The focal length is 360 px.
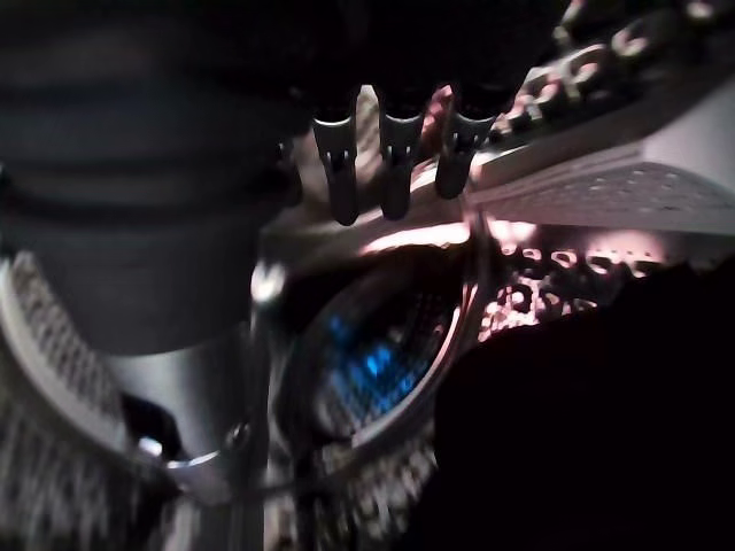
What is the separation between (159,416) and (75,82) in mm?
95

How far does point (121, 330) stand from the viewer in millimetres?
86

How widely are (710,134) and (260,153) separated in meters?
0.156

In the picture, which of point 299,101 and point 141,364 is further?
point 141,364

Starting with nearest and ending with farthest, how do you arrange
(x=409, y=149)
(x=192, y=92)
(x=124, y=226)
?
(x=192, y=92)
(x=124, y=226)
(x=409, y=149)

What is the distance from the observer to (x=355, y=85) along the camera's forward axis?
6.5cm

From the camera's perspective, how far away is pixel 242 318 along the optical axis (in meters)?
0.103

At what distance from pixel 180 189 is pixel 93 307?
3.3cm

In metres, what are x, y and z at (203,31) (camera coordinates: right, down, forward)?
(-0.019, -0.034, 0.047)

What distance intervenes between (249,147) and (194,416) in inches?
3.44

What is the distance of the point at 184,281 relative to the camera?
0.264 feet

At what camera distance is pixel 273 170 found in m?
0.075

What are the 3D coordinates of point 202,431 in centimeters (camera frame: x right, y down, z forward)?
(-5.1, 4.8, 12.7)

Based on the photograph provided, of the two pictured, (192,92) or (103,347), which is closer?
(192,92)

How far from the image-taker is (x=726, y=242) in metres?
0.178

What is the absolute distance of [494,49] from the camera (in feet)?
0.204

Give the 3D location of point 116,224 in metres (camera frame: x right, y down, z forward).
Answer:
(-0.048, -0.014, 0.075)

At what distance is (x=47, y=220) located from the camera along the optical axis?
63 mm

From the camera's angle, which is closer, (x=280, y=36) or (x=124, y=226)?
(x=280, y=36)

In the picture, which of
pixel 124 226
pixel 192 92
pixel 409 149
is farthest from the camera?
pixel 409 149

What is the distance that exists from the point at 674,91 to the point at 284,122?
175mm

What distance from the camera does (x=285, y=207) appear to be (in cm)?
8.1
